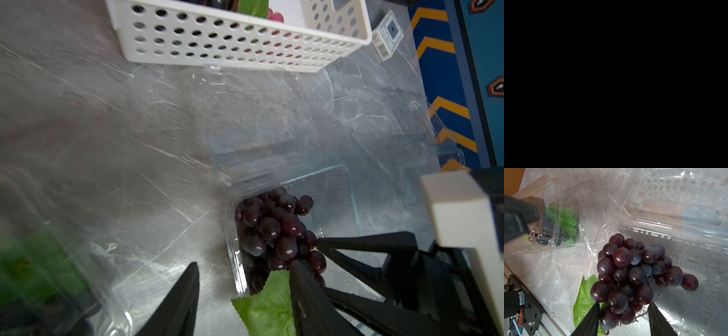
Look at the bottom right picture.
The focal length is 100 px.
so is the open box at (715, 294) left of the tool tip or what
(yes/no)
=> no
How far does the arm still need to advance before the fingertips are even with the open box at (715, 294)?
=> about 2.6 cm
